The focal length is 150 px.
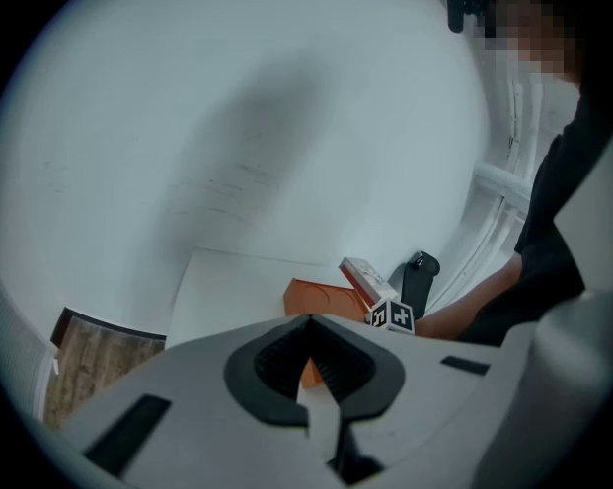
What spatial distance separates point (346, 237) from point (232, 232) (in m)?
0.472

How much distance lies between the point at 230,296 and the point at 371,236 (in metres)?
0.667

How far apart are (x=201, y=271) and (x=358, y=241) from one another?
25.85 inches

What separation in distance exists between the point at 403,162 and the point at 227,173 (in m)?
0.693

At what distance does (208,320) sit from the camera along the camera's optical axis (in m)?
0.279

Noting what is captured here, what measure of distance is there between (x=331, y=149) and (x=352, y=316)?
0.525m

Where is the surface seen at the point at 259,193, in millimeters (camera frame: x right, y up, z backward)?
(-145, 155, -430)

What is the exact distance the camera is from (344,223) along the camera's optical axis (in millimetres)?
612

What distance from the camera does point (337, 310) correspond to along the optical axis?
1.319 feet

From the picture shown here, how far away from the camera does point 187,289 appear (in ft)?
1.021

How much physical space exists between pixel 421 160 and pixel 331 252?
658 millimetres

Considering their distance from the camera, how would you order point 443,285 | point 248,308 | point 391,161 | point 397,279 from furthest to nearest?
point 443,285 → point 397,279 → point 391,161 → point 248,308

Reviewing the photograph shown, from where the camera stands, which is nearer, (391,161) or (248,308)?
(248,308)

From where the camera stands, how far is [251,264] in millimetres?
506

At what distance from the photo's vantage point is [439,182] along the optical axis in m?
0.708

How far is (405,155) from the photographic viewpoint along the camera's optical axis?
524mm

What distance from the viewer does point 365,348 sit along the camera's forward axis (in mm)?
64

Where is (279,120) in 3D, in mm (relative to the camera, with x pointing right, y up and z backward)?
(-73, 339, -334)

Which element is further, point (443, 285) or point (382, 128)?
point (443, 285)

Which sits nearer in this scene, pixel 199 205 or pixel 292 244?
pixel 199 205

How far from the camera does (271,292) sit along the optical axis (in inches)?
17.47

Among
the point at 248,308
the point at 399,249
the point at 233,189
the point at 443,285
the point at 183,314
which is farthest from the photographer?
the point at 443,285

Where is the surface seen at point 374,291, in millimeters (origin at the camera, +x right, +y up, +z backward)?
(279, -193, -566)
